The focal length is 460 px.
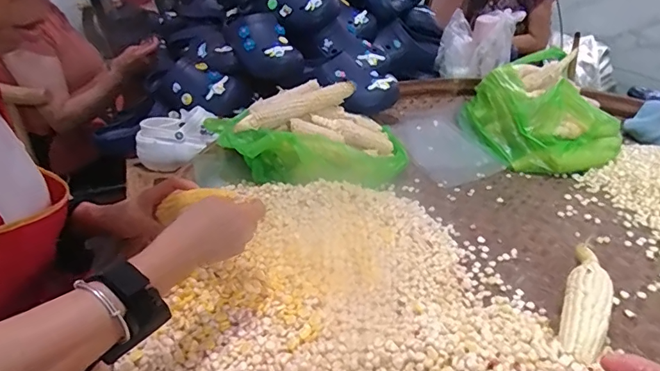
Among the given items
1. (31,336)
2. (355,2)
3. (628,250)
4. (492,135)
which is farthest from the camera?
(355,2)

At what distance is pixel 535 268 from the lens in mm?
620

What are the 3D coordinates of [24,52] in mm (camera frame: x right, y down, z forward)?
(-673, -294, 1008)

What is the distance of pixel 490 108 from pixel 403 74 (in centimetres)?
32.3

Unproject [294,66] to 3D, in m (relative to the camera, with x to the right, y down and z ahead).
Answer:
(-0.076, -0.254, 0.972)

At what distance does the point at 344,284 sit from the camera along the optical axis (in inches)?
22.80

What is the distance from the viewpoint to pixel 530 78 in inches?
38.82

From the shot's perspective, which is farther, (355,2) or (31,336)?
(355,2)

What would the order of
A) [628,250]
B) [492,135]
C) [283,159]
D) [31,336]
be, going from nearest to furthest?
[31,336] → [628,250] → [283,159] → [492,135]

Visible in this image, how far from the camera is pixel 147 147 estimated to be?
925 mm

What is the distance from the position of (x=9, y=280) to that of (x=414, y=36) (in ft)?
3.52

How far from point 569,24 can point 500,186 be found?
6.991 feet

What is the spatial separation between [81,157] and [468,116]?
0.98m

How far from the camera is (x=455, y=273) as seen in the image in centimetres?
59.8

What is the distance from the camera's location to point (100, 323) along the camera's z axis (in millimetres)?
353

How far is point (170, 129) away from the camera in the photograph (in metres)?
0.94

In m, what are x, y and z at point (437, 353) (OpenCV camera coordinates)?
(0.106, 0.164, 0.446)

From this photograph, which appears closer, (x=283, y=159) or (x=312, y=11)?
(x=283, y=159)

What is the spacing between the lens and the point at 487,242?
2.189 feet

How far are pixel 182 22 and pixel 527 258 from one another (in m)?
1.61

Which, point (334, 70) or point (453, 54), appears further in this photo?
point (453, 54)

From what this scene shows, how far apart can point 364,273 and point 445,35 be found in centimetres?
84.6

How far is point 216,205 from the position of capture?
18.23 inches
